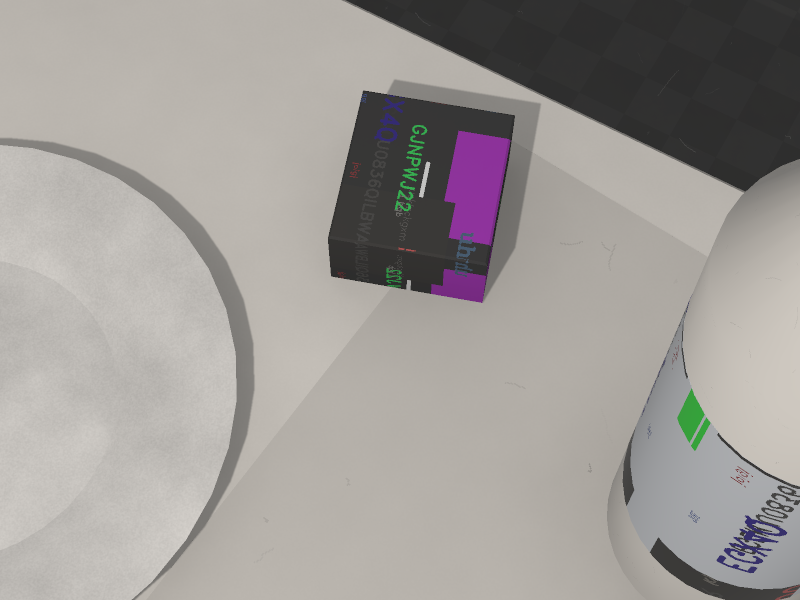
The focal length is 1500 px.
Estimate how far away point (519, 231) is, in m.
0.565
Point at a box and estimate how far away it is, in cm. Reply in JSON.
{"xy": [420, 196], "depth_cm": 53.5}
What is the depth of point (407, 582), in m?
0.508
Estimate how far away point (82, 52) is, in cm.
59.9
